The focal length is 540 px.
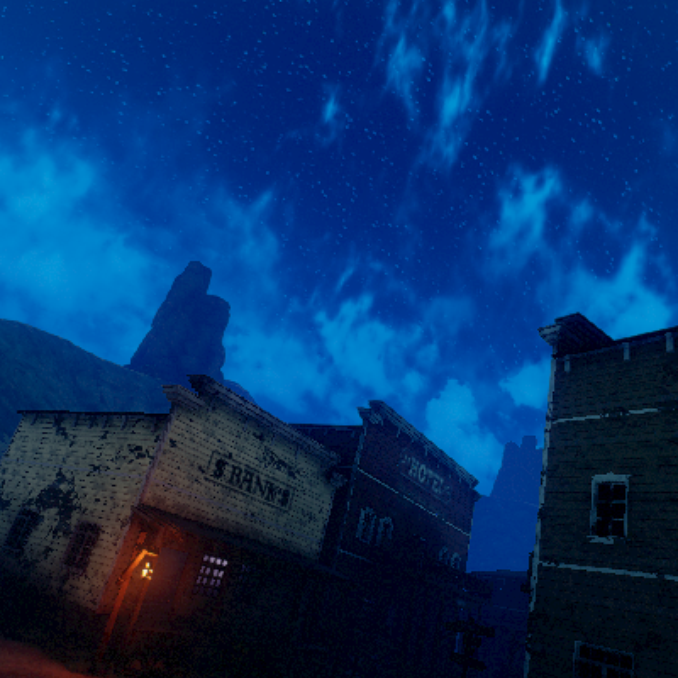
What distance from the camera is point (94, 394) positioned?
74442 mm

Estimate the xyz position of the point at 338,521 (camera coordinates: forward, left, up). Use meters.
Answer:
(26.09, 0.01, -8.99)

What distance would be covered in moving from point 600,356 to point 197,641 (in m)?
14.7

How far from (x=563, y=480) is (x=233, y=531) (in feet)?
39.4

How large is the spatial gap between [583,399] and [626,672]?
6.79 metres

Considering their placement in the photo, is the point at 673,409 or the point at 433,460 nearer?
the point at 673,409

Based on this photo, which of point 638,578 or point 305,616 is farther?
point 305,616

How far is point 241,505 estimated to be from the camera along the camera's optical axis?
20527 millimetres

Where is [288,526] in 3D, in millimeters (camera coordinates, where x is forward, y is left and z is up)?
(22623, 2087, -7993)

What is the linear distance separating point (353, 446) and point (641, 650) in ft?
57.6

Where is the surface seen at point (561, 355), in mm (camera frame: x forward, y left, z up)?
(16246, -6761, -544)

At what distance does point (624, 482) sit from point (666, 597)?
2746 millimetres

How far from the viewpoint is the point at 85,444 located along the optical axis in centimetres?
2023

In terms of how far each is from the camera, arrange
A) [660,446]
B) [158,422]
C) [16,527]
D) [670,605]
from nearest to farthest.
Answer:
1. [670,605]
2. [660,446]
3. [158,422]
4. [16,527]

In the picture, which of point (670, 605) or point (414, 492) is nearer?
point (670, 605)

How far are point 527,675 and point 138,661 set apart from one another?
9651 millimetres

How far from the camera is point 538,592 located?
539 inches

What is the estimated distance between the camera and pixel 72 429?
2129cm

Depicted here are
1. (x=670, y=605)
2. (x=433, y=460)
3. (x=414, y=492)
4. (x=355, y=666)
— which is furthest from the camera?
(x=433, y=460)

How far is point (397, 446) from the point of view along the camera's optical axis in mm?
30606

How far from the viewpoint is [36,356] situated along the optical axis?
64455 mm

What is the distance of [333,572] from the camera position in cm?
2206

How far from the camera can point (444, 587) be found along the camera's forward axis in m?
27.1
